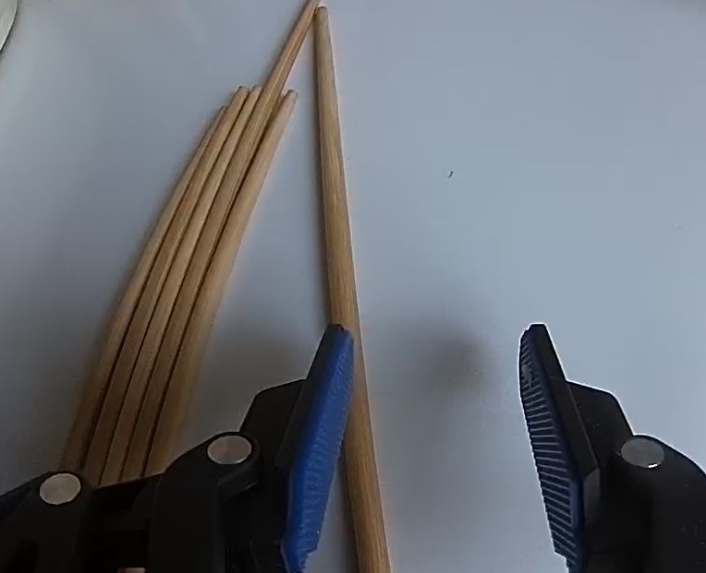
Prompt: Distance of the white countertop located at [663, 66] from the lens? Reply in plain English.
Response: Maybe 16.5cm.

Prompt: Measure how far the surface at [395, 470] and the white countertop located at [663, 66] are from each other. Reply in plain English.
Response: My estimate is 15.8cm.

Prompt: please estimate depth for the single chopstick located at [348, 306]
Reply in plain English.
Response: Estimated at 15.5cm.

Prompt: Estimate how far from the lens the surface at [461, 117] is. Reply in plain English.
Response: Its depth is about 17.5cm.

Prompt: In this image, which is closer: the surface at [146, 158] or the surface at [84, 431]? Reply in plain English.
Response: Pretty sure it's the surface at [84, 431].

Prompt: What's the distance to the surface at [420, 534] from the camera position? Reply in plain English.
Response: 12.7cm.

Prompt: What's the camera depth reading for the surface at [395, 470]? Reply in plain English.
Response: Depth: 13.5cm.

Prompt: Range to the surface at [414, 412]? Reply in plain English.
Response: I'd say 14.0cm.

